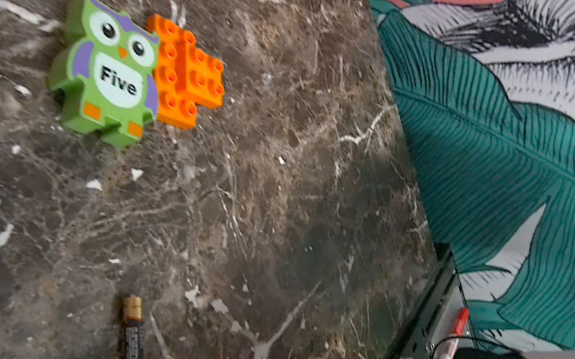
spatial distance the orange brick located at (x=189, y=72) to the owl toy located at (x=104, y=72) - 6.2 cm
distance camera to the owl toy located at (x=104, y=72) - 26.0 cm
spatial distance the batteries located at (x=132, y=338) to the spot at (x=477, y=76) - 59.0 cm
the spot at (x=341, y=155) depth - 50.1 cm
the batteries located at (x=132, y=338) depth from viewpoint - 25.1 cm
farther object (the spot at (x=382, y=320) | the orange brick located at (x=189, y=72)) - The spot at (x=382, y=320)
distance from camera to the spot at (x=266, y=248) - 36.9 cm
